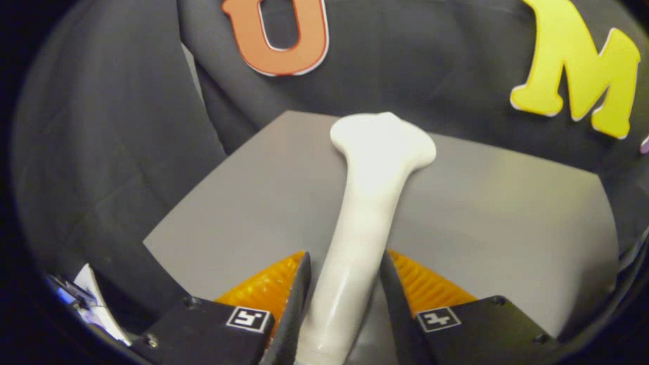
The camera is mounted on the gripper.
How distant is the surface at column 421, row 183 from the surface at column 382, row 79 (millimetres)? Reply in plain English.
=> A string stretched from the surface at column 382, row 79 to the surface at column 421, row 183 would measure 284 mm.
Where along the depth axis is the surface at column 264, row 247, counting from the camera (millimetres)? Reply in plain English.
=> The surface at column 264, row 247 lies at roughly 144 mm from the camera.
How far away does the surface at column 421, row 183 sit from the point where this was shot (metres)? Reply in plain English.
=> Relative to the camera, the surface at column 421, row 183 sits at a depth of 0.167 m.
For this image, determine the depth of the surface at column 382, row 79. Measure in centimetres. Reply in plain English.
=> The distance between the lens and the surface at column 382, row 79 is 35.5 cm.
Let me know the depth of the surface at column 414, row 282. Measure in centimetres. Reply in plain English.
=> The surface at column 414, row 282 has a depth from the camera of 8.9 cm.
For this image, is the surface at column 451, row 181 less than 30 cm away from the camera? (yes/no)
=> Yes.
